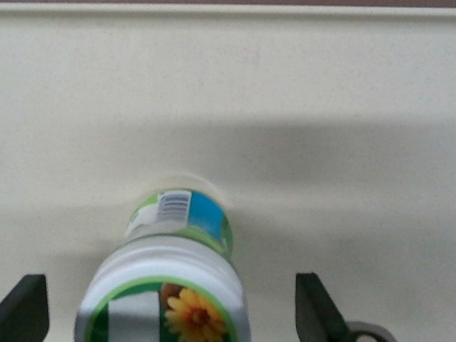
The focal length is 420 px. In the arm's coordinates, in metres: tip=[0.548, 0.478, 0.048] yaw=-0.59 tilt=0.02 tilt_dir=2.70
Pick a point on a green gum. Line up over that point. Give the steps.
Green gum: pixel (164, 307)
Going straight down, the gripper lands at: (173, 277)
Offset right in the image ≈ 0.001 m
Offset up in the image ≈ 0.006 m, after correcting for the viewing angle (in raw pixels, the point is below the landing spot)
Image right, in the arm's axes = (cos(yaw), sin(yaw)) = (cos(-0.59), sin(-0.59)) = (0.831, -0.556)
Image up, in the arm's axes = (-sin(yaw), cos(yaw)) = (0.556, 0.831)
Move = offset right * image right + offset up * image up = 0.001 * (0.831, -0.556) + 0.006 * (0.556, 0.831) = (0.004, 0.004) m
Target = tip + move = (0.548, 0.478) + (0.004, 0.004) = (0.552, 0.482) m
Distance to move = sqrt(0.004^2 + 0.004^2) = 0.006 m
Already lined up (within 0.02 m)? 0.006 < 0.02, so yes
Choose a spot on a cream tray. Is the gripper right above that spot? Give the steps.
Cream tray: pixel (371, 109)
Going straight down, the gripper lands at: (173, 277)
Offset right in the image ≈ 0.090 m
Offset up in the image ≈ 0.056 m
Image right, in the arm's axes = (cos(yaw), sin(yaw)) = (cos(-0.59), sin(-0.59)) = (0.831, -0.556)
Image up, in the arm's axes = (-sin(yaw), cos(yaw)) = (0.556, 0.831)
Move = offset right * image right + offset up * image up = 0.090 * (0.831, -0.556) + 0.056 * (0.556, 0.831) = (0.106, -0.004) m
Target = tip + move = (0.548, 0.478) + (0.106, -0.004) = (0.654, 0.474) m
Distance to move = sqrt(0.106^2 + (-0.004)^2) = 0.106 m
Lined up (within 0.02 m)? 0.106 >= 0.02, so no
